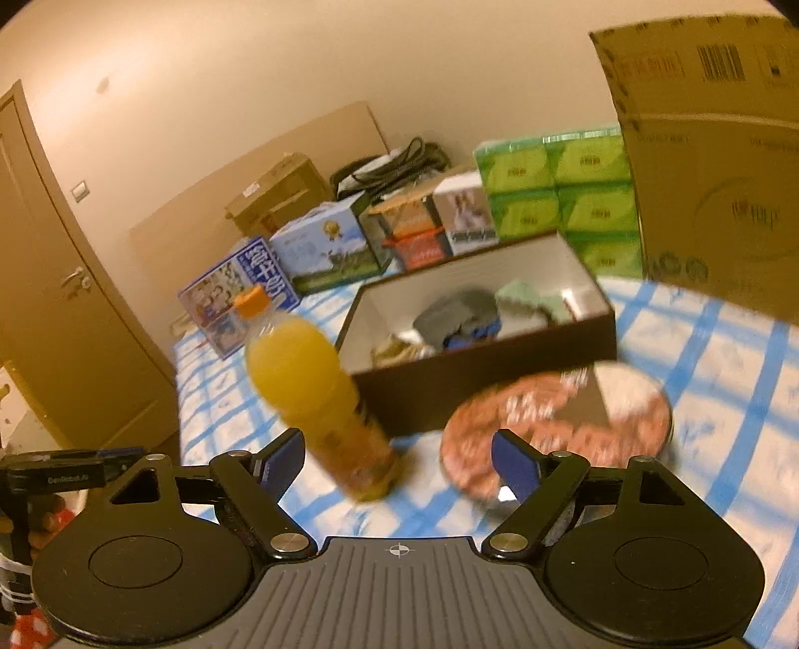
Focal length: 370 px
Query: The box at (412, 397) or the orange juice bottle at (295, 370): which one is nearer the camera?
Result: the orange juice bottle
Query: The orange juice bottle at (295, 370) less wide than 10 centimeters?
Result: yes
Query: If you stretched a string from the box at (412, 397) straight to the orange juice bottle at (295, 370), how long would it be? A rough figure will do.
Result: ~0.16 meters
